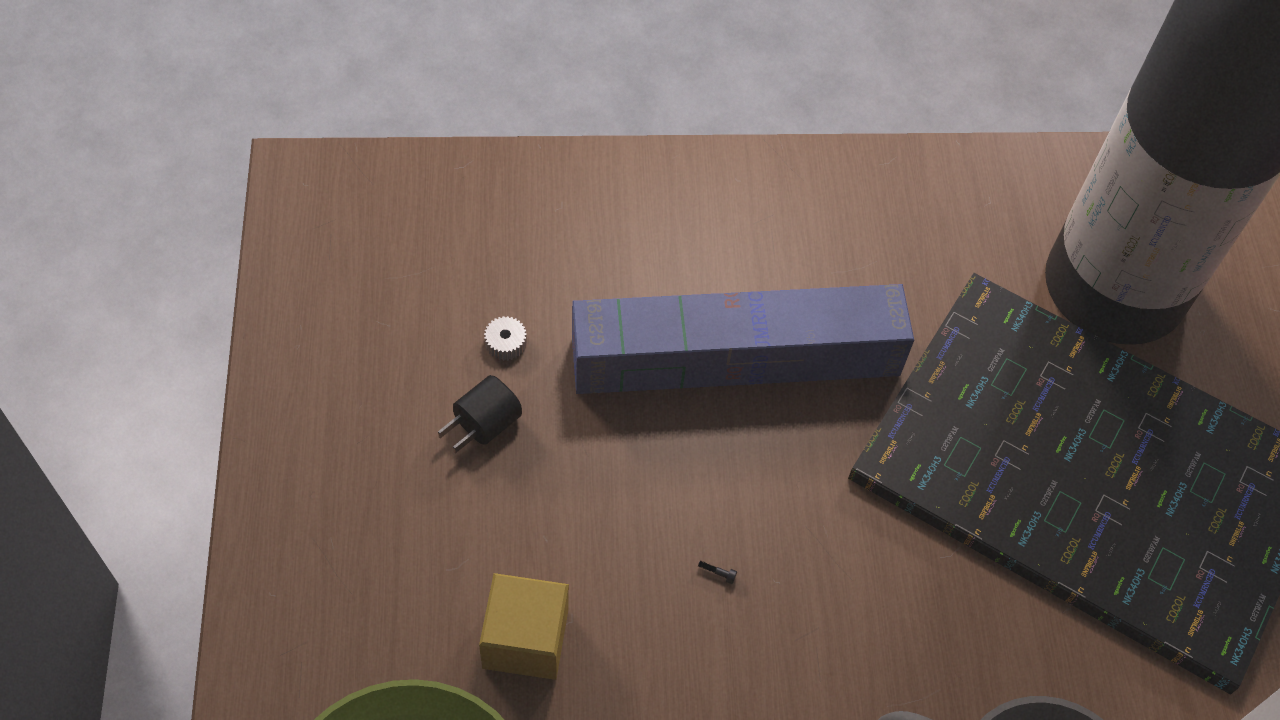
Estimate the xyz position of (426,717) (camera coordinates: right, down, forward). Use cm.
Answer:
(-10.6, 17.8, 75.7)

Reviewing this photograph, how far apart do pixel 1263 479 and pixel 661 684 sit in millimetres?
358

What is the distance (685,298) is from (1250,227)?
14.69 inches

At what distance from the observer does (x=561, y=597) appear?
76.7cm

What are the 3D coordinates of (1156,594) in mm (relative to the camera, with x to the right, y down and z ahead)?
(276, 125, 812)

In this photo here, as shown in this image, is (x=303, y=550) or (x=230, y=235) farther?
(x=230, y=235)

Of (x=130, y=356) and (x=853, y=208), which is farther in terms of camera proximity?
(x=130, y=356)

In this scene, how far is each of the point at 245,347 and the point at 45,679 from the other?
2.108 feet

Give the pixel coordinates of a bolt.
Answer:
(719,571)

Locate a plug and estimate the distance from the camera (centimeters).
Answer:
(484, 412), 83.5 centimeters

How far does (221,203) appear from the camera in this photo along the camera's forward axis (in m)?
1.846

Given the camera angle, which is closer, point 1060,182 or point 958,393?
point 958,393

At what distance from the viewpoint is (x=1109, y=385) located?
2.873 feet

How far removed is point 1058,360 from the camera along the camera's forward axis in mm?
882

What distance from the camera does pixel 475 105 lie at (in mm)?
1939

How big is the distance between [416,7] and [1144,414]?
4.544 ft

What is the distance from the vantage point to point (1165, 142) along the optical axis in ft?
2.508

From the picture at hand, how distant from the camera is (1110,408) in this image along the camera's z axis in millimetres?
868

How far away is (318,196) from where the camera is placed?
932 mm
